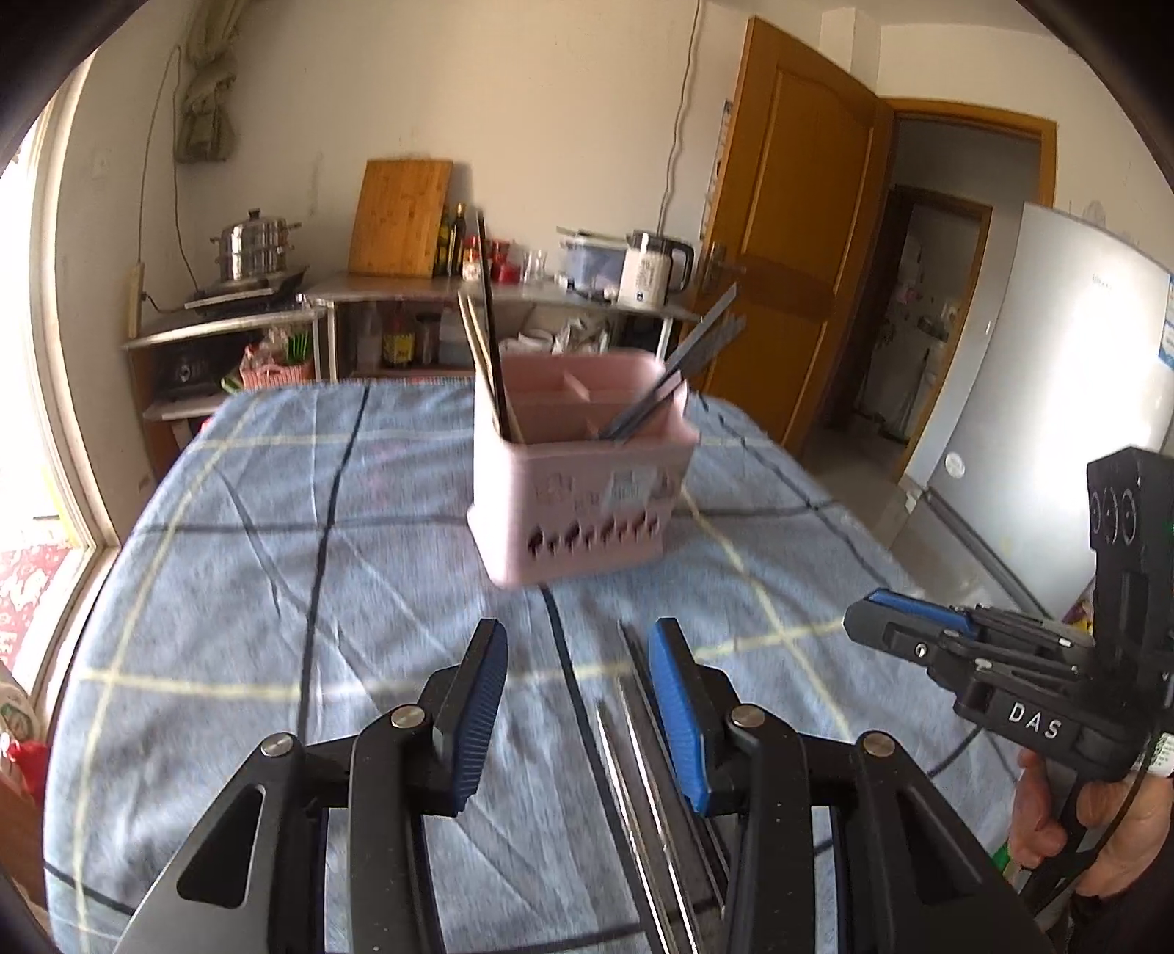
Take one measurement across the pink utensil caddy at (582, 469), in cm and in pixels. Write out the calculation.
True size ≈ 16.8 cm
Endpoints: (578, 354), (587, 573)
Size in the image = √((587 - 578)² + (573 - 354)²) = 219 px
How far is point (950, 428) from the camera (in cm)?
202.5
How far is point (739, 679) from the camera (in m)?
0.276
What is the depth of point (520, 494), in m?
0.276
